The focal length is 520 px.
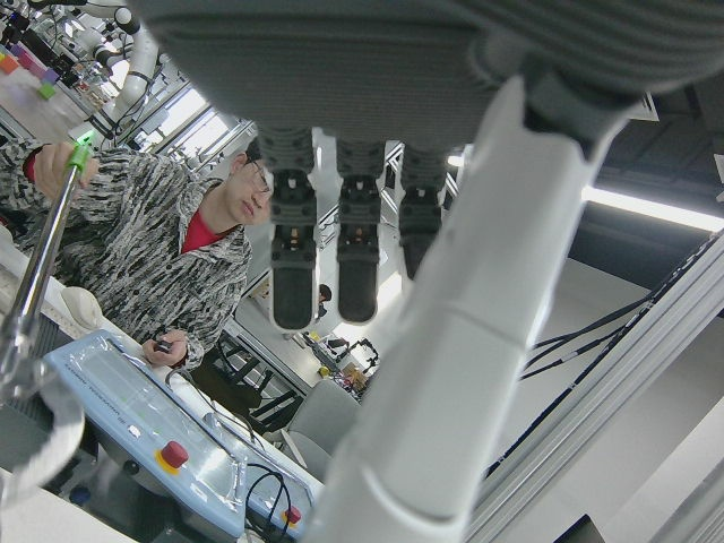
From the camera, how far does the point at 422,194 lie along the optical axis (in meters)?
0.180

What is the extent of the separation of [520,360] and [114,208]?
1.176m

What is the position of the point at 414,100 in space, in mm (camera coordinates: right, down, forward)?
(9, -29, 89)

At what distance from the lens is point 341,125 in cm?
9.6

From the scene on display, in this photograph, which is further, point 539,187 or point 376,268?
point 376,268

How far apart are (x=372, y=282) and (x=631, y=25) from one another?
0.157 meters

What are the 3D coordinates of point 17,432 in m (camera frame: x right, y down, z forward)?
(-0.315, 0.149, 0.474)

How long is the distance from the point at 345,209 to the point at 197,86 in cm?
10.7

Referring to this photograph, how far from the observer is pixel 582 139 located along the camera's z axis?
2.84 inches

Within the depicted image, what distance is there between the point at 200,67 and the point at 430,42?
38 mm

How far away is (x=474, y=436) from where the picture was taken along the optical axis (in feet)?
0.235

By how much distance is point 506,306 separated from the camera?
0.071m

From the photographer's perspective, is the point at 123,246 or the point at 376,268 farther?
the point at 123,246

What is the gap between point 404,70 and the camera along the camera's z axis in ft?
0.269

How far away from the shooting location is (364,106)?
0.091 metres

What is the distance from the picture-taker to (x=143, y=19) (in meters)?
0.079

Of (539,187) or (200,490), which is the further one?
(200,490)

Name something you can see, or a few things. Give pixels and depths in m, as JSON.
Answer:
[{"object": "person", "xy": [148, 259], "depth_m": 1.148}]
